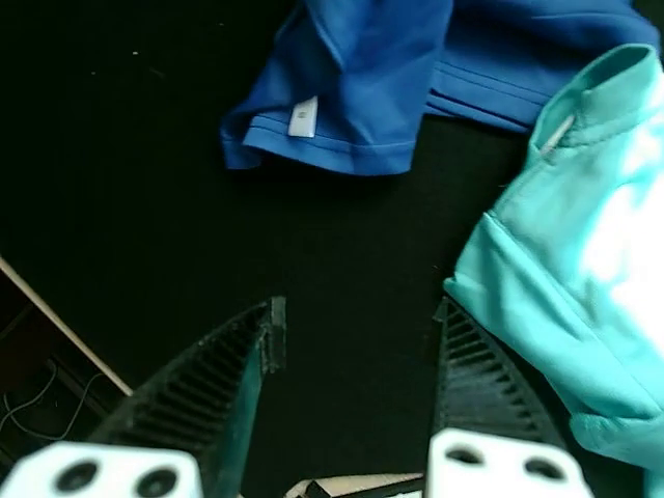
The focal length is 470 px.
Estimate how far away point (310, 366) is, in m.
0.27
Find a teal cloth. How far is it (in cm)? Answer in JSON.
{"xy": [558, 274], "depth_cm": 23.0}
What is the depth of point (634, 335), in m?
0.23
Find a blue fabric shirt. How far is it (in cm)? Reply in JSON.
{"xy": [381, 62], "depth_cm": 22.3}
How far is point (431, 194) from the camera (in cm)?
25.5
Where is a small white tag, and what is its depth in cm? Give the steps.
Location: (303, 118)
Edge pixels: (301, 136), (304, 100)
Apparent span = √((304 − 301)² + (136 − 100)²) = 36 px
Real span ≈ 1.7 cm
Distance = focal length × real span ÷ apparent span = 470 × 1.7 ÷ 36 = 22.2 cm
